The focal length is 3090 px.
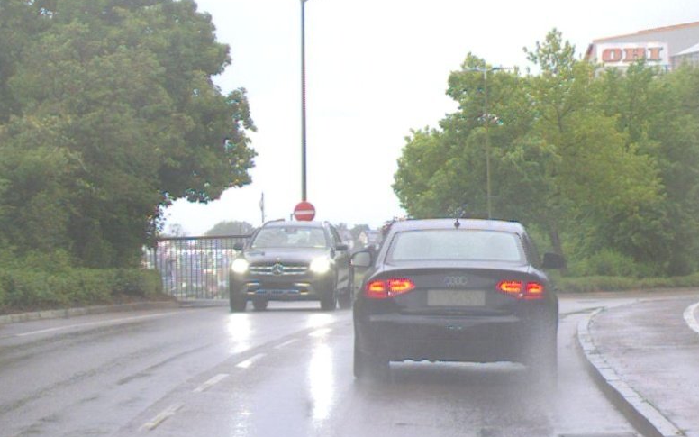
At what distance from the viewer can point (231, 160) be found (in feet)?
207

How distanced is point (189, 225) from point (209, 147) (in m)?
2.39

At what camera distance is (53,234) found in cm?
5039

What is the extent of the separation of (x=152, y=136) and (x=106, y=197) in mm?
1348

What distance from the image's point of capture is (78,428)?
66.7 feet

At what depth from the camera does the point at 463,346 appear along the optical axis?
25.3 meters

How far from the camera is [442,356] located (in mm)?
25400

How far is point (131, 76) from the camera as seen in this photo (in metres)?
54.8

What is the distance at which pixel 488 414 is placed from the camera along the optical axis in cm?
2545

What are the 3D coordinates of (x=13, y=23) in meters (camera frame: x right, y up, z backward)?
(-4.02, 2.31, -36.98)

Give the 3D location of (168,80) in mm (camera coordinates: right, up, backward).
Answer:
(-3286, 2490, -56231)

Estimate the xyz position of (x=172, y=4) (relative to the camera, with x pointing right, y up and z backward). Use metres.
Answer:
(-3.65, 4.40, -63.88)

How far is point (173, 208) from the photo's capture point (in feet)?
213

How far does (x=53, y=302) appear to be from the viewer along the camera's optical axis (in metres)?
45.7
